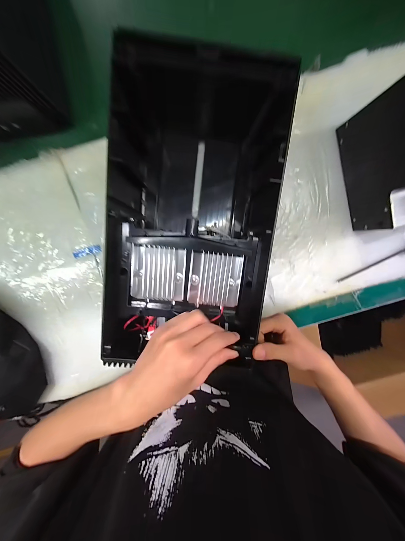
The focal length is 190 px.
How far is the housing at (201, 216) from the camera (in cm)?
27.7
